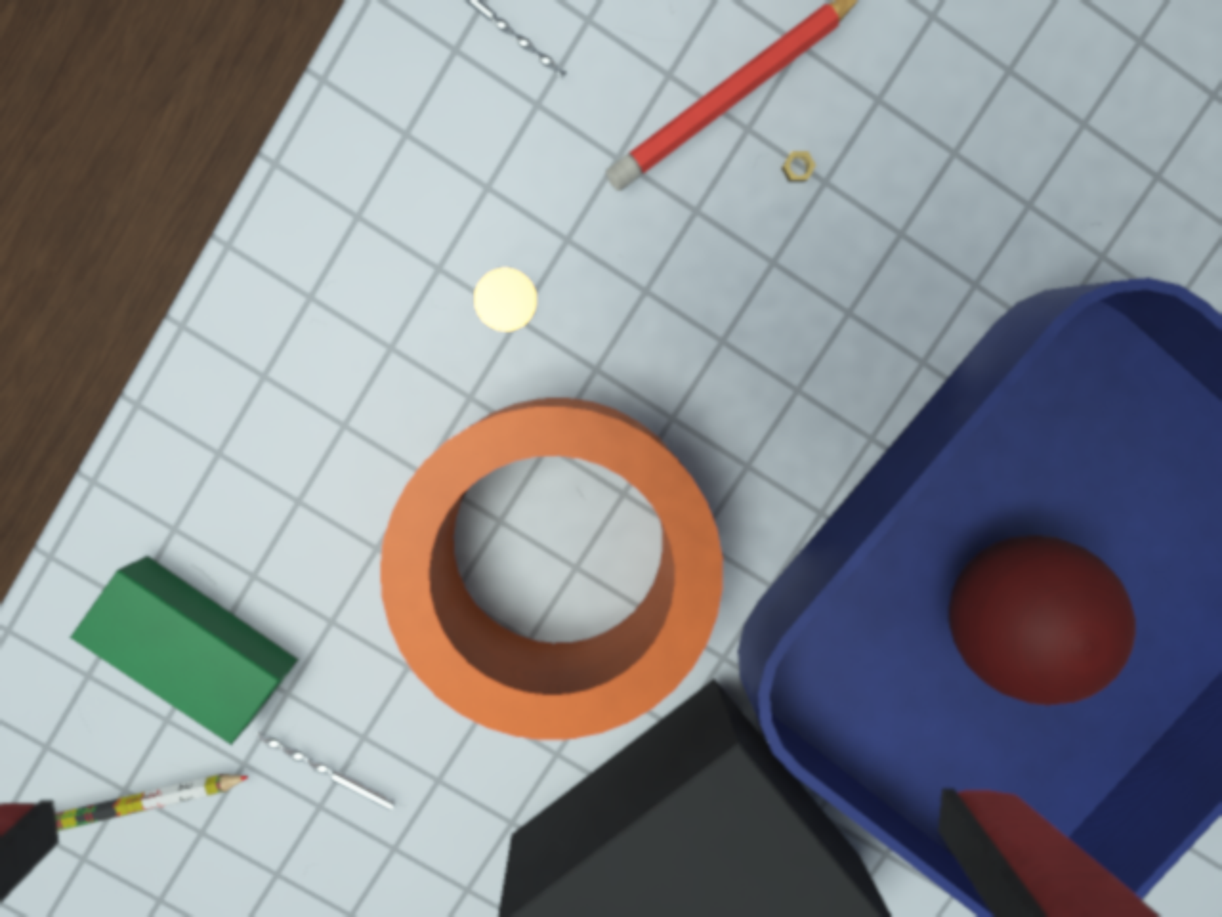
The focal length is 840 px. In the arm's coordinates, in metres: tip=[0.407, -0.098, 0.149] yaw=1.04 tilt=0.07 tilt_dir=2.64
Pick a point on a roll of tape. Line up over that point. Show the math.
Roll of tape: pixel (524, 667)
Going straight down, the gripper lands at: (563, 496)
Error right in the picture ≈ -0.013 m
Error up in the picture ≈ -0.053 m
Picture right, in the arm's axes = (cos(yaw), sin(yaw)) = (cos(1.04), sin(1.04)) = (0.506, 0.862)
Picture up, in the arm's axes = (-sin(yaw), cos(yaw)) = (-0.862, 0.506)
Move = error right * picture right + error up * picture up = -0.013 * (0.506, 0.862) + (-0.053) * (-0.862, 0.506) = (0.039, -0.038) m
Target = tip + move = (0.407, -0.098) + (0.039, -0.038) = (0.446, -0.136) m
Distance to move = sqrt(0.039^2 + (-0.038)^2) = 0.054 m
Lined up to begin with (within 0.02 m)? 0.054 >= 0.02, so no
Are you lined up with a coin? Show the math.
Coin: pixel (505, 298)
Going straight down, the gripper lands at: (563, 496)
Error right in the picture ≈ -0.020 m
Error up in the picture ≈ 0.071 m
Picture right, in the arm's axes = (cos(yaw), sin(yaw)) = (cos(1.04), sin(1.04)) = (0.506, 0.862)
Picture up, in the arm's axes = (-sin(yaw), cos(yaw)) = (-0.862, 0.506)
Move = error right * picture right + error up * picture up = -0.020 * (0.506, 0.862) + 0.071 * (-0.862, 0.506) = (-0.071, 0.019) m
Target = tip + move = (0.407, -0.098) + (-0.071, 0.019) = (0.336, -0.079) m
Distance to move = sqrt((-0.071)^2 + 0.019^2) = 0.073 m
Lined up (within 0.02 m)? 0.073 >= 0.02, so no
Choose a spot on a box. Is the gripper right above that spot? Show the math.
Box: pixel (688, 833)
Going straight down, the gripper lands at: (563, 496)
Error right in the picture ≈ 0.040 m
Error up in the picture ≈ -0.098 m
Picture right, in the arm's axes = (cos(yaw), sin(yaw)) = (cos(1.04), sin(1.04)) = (0.506, 0.862)
Picture up, in the arm's axes = (-sin(yaw), cos(yaw)) = (-0.862, 0.506)
Move = error right * picture right + error up * picture up = 0.040 * (0.506, 0.862) + (-0.098) * (-0.862, 0.506) = (0.105, -0.015) m
Target = tip + move = (0.407, -0.098) + (0.105, -0.015) = (0.512, -0.113) m
Distance to move = sqrt(0.105^2 + (-0.015)^2) = 0.106 m
Lined up (within 0.02 m)? 0.106 >= 0.02, so no
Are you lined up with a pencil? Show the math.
Pencil: pixel (728, 94)
Going straight down, the gripper lands at: (563, 496)
Error right in the picture ≈ 0.056 m
Error up in the picture ≈ 0.137 m
Picture right, in the arm's axes = (cos(yaw), sin(yaw)) = (cos(1.04), sin(1.04)) = (0.506, 0.862)
Picture up, in the arm's axes = (-sin(yaw), cos(yaw)) = (-0.862, 0.506)
Move = error right * picture right + error up * picture up = 0.056 * (0.506, 0.862) + 0.137 * (-0.862, 0.506) = (-0.090, 0.118) m
Target = tip + move = (0.407, -0.098) + (-0.090, 0.118) = (0.317, 0.020) m
Distance to move = sqrt((-0.090)^2 + 0.118^2) = 0.148 m
Lined up (within 0.02 m)? 0.148 >= 0.02, so no
